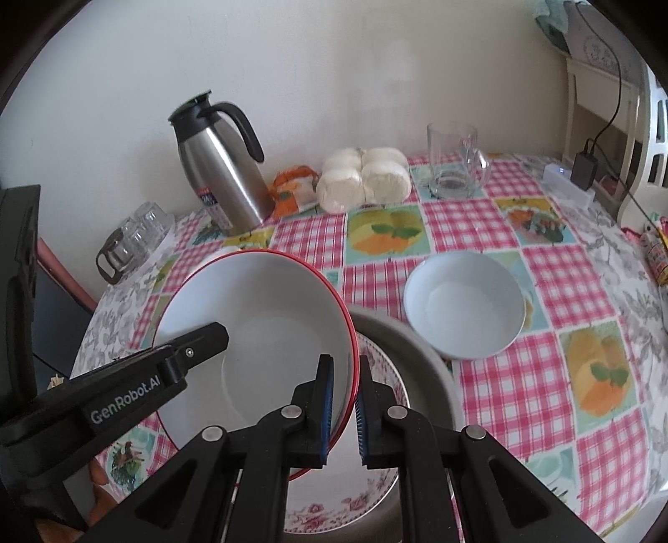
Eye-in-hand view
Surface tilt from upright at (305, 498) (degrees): 75°
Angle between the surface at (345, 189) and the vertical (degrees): 2°
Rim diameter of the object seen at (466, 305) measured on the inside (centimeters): 10 cm
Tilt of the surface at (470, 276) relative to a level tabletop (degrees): 44°
